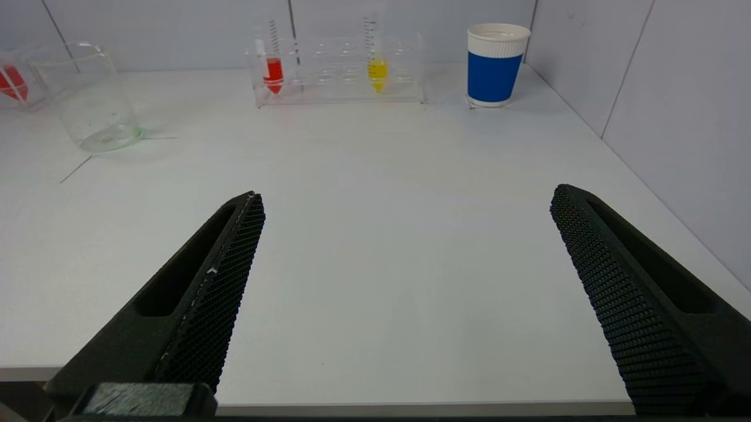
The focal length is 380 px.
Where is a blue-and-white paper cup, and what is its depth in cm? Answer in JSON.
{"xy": [496, 41], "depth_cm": 44.6}
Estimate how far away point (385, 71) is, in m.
0.521
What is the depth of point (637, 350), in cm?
8.3
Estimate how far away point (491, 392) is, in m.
0.211
